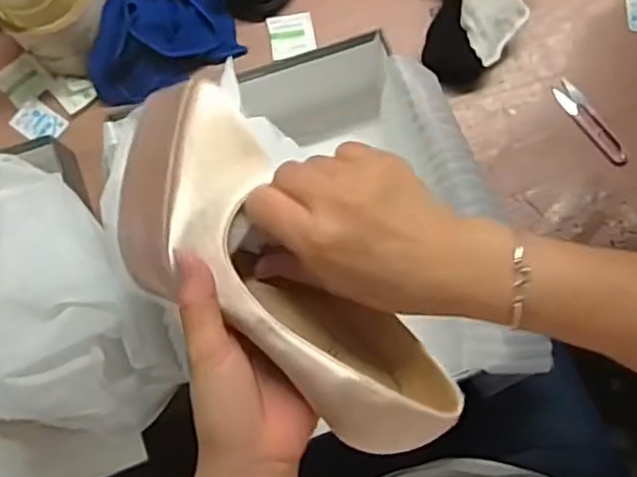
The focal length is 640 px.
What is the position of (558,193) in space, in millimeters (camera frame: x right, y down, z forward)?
(238, -45, 610)

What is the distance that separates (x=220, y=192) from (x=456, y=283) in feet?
0.446

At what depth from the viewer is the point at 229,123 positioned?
36.7 centimetres

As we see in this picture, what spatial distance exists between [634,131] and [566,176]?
0.086 m

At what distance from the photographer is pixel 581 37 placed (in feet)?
2.120

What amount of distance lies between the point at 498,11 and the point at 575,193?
193mm

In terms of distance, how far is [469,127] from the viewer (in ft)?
2.072

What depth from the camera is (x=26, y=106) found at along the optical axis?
0.658 meters

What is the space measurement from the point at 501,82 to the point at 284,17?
0.761 feet

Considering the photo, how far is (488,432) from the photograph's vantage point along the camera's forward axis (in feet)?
1.994

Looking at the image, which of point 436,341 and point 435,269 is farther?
point 436,341

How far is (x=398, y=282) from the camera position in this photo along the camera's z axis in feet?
1.042

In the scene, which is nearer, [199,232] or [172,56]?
[199,232]

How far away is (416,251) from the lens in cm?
31.6

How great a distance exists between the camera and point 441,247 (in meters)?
0.316

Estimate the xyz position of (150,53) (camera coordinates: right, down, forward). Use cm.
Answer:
(-15.5, -17.4, 63.0)

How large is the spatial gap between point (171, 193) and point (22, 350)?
0.199m

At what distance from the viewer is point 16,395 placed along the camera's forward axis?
480 mm

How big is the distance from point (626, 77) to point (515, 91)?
117 millimetres

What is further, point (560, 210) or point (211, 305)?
point (560, 210)

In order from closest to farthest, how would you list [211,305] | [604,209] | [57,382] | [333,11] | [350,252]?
1. [350,252]
2. [211,305]
3. [57,382]
4. [604,209]
5. [333,11]

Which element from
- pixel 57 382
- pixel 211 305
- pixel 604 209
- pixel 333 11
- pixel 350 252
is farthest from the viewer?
pixel 333 11

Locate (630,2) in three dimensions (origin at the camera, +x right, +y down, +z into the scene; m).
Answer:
(0.329, -0.250, 0.643)
